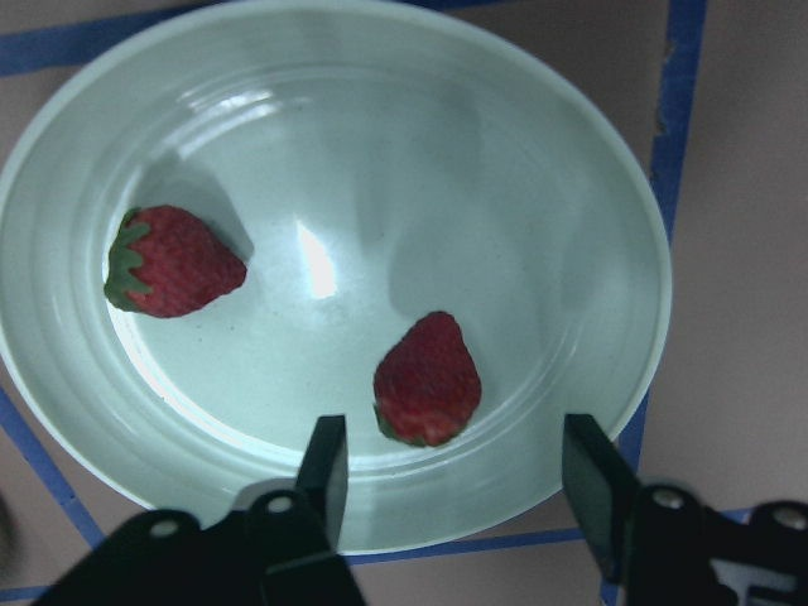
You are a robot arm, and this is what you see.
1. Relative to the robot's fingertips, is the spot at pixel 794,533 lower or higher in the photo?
Lower.
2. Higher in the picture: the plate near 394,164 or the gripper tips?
The plate near 394,164.
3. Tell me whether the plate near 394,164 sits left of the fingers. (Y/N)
Y.
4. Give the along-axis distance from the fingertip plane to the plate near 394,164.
1.8 centimeters.
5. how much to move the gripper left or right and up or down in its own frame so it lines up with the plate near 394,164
1.7 centimeters to the left, 7.4 centimeters up.
